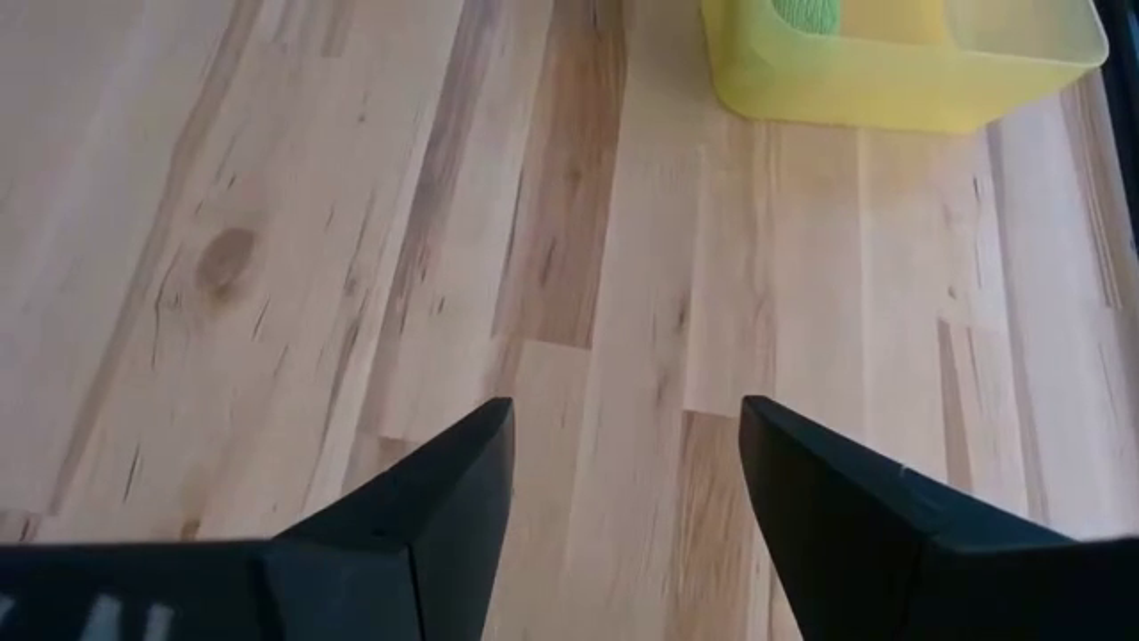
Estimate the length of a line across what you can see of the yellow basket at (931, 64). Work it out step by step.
Physical span ≈ 19.6 cm
Opposite edges: (712, 65), (1098, 65)
Apparent span = 1098 − 712 = 386 px
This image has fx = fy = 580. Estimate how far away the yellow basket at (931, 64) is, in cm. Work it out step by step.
Depth = focal length × physical span ÷ apparent span = 580 × 19.6 ÷ 386 = 29.5 cm
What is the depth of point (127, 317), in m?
0.220
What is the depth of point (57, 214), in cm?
22.7
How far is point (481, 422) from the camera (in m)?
0.093
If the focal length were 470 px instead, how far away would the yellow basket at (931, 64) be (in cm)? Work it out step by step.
Depth = focal length × physical span ÷ apparent span = 470 × 19.6 ÷ 386 = 23.9 cm
